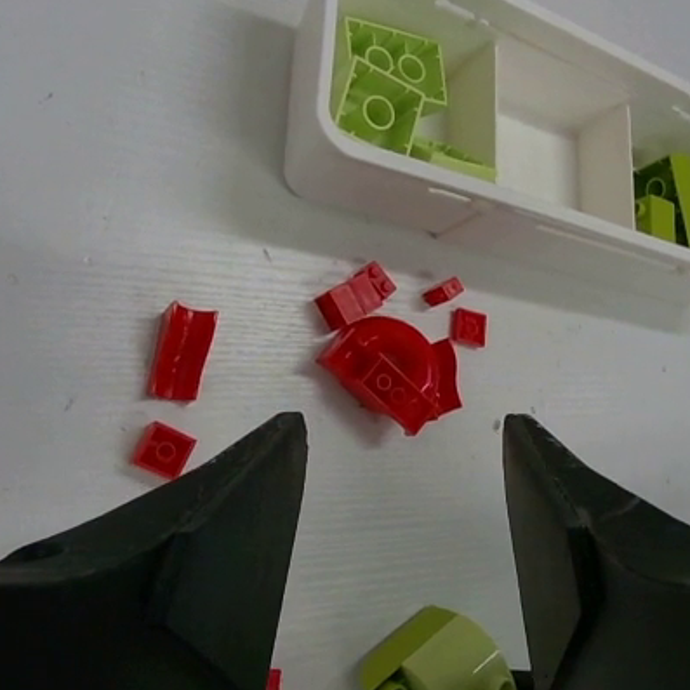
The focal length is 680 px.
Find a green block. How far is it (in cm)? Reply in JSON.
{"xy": [379, 108], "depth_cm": 25.8}
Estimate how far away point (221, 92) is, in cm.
27.5
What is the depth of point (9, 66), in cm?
23.3
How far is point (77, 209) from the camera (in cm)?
23.8
